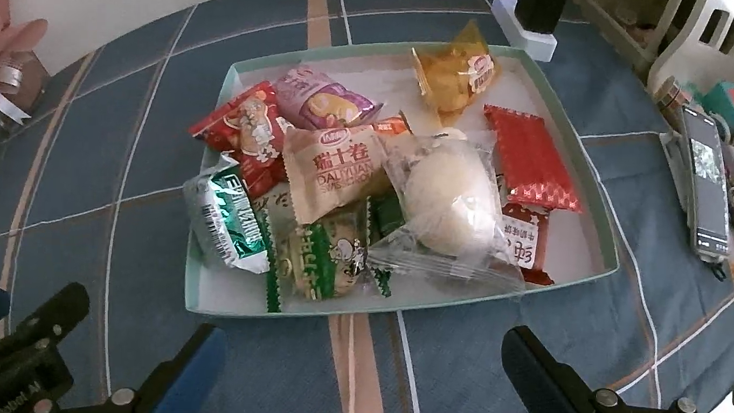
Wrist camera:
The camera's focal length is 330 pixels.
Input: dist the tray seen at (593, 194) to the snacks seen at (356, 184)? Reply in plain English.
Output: That's roughly 6.9 in.
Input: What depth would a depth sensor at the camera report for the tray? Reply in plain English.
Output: Around 8.0 in.
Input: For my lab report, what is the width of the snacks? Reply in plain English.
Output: 2.3 in
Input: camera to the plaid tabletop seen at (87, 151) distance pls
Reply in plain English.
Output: It's 11.1 in away.
